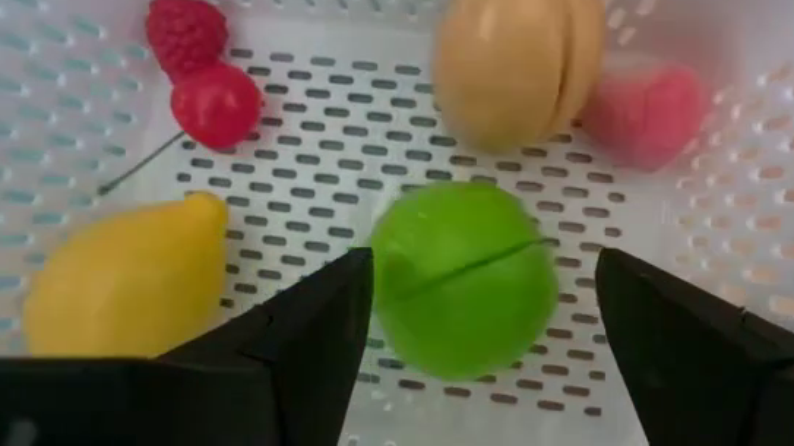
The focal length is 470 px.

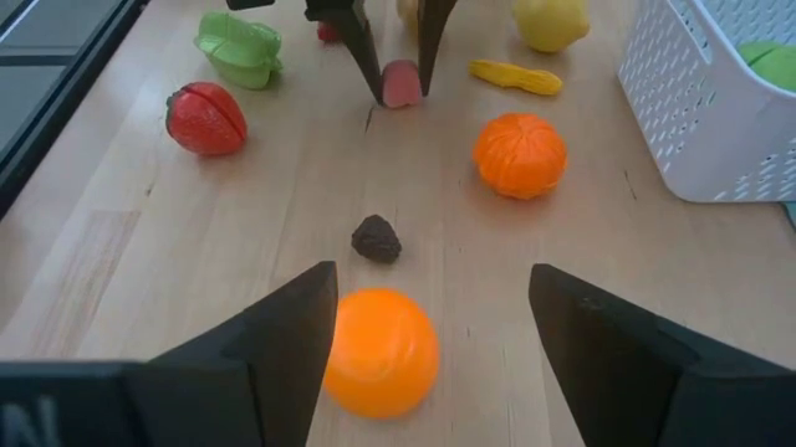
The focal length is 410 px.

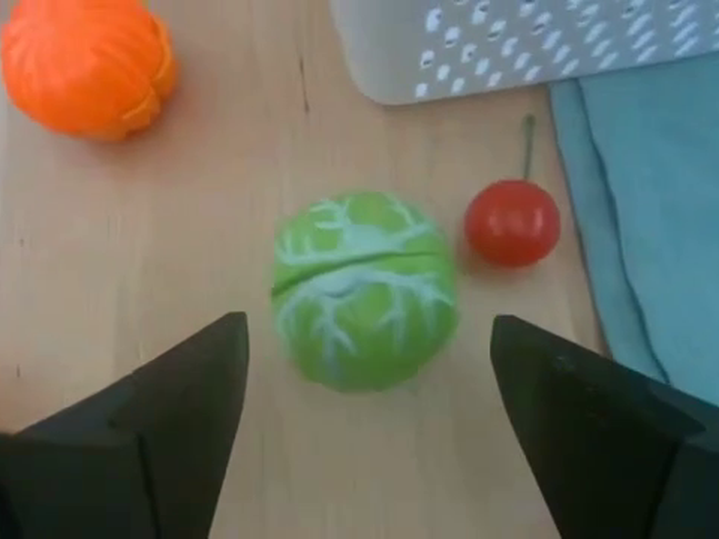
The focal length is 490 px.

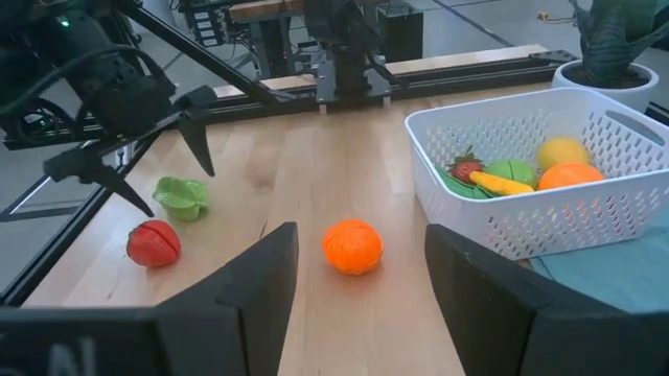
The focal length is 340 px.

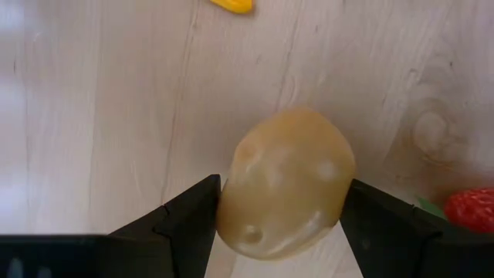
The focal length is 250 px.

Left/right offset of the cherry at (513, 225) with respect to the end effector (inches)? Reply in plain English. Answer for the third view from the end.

Roughly 1.7 inches to the right.

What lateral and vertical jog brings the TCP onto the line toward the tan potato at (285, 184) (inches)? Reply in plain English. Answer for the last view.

Slide 0.1 inches to the right and 0.6 inches up.

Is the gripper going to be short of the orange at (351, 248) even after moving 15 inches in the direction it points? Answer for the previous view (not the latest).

No

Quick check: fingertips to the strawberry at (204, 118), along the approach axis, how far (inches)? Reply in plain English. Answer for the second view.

About 6.2 inches along the axis.

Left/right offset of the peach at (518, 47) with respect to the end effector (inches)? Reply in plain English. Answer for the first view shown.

Something like 0.3 inches to the right.

